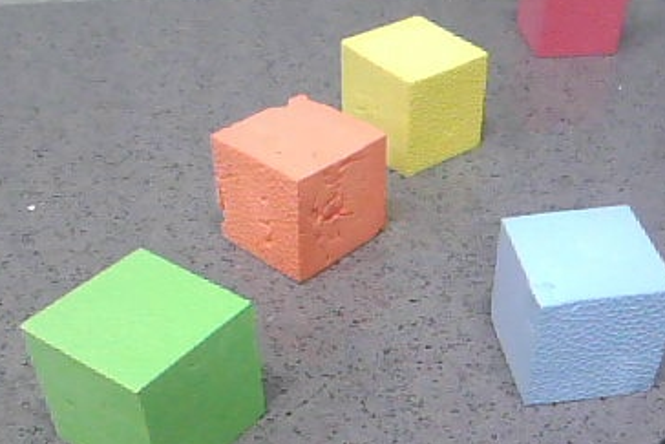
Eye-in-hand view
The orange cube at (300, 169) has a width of 3.3 in.
